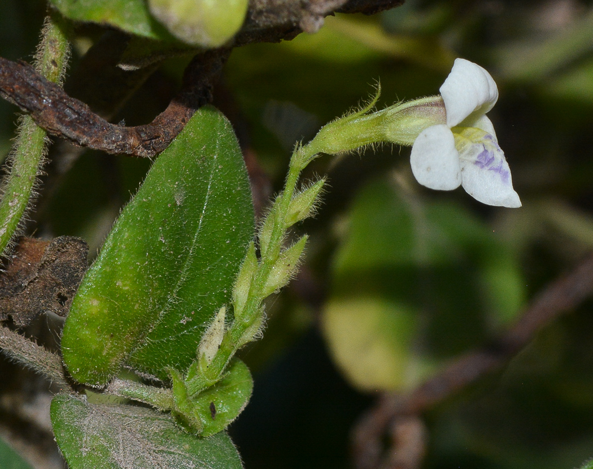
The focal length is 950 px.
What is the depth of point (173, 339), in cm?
11.0
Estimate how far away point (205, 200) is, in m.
0.11
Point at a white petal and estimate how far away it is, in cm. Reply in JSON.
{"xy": [488, 174], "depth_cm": 10.8}
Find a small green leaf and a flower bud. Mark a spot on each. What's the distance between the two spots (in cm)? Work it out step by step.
Small green leaf: pixel (166, 261), depth ≈ 10.6 cm
Flower bud: pixel (244, 281), depth ≈ 10.5 cm
Offset in the image plane ≈ 0.9 cm
Depth offset = 10.6 - 10.5 = 0.1 cm
Straight-line distance = √(offset in the image plane² + depth offset²) = √(0.9² + 0.1²) = 0.9 cm
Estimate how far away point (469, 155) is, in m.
0.11
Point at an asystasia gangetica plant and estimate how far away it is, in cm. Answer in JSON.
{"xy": [212, 251], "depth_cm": 11.0}
